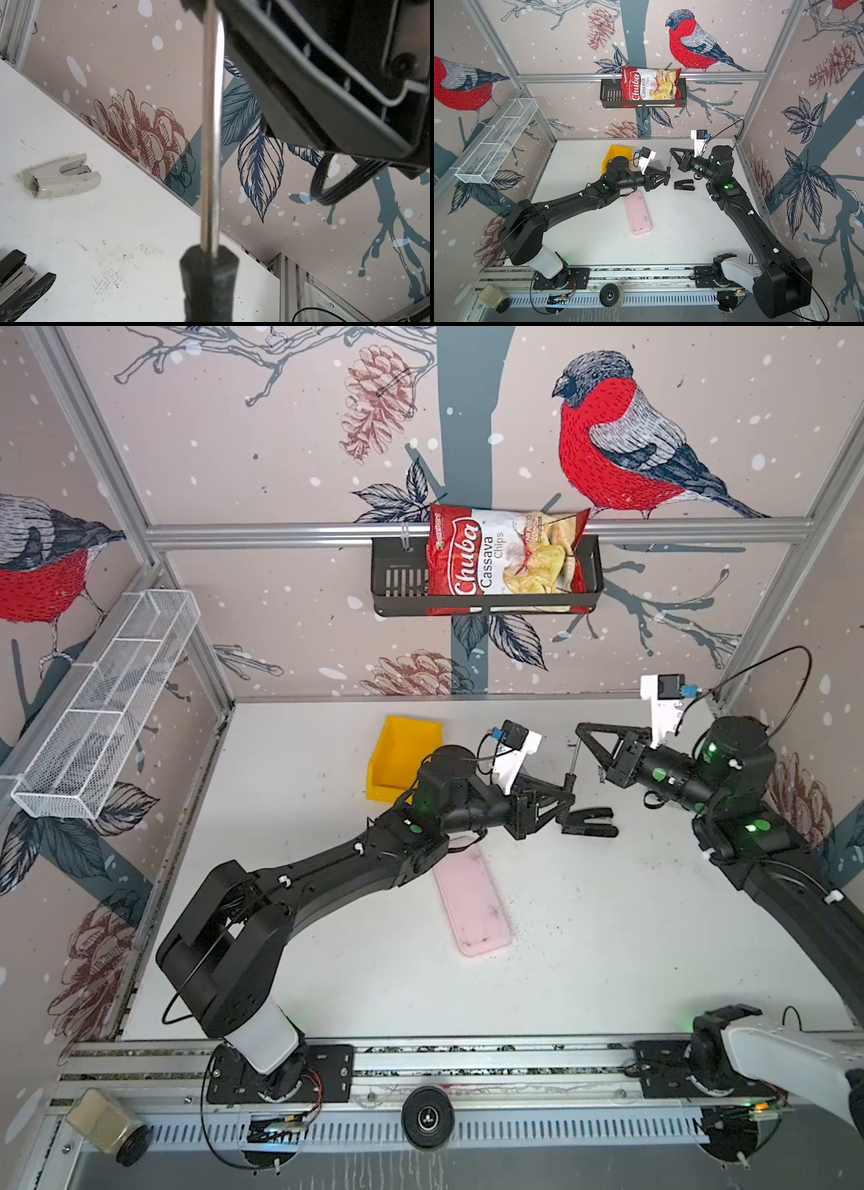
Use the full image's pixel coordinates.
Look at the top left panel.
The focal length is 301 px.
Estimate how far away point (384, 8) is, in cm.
8.6
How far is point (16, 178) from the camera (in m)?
0.42
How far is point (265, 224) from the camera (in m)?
0.66
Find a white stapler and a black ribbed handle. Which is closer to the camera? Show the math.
White stapler: pixel (63, 176), depth ≈ 43.7 cm
Black ribbed handle: pixel (206, 296), depth ≈ 7.7 cm
Comparison: 7.7 < 43.7
Closer: black ribbed handle
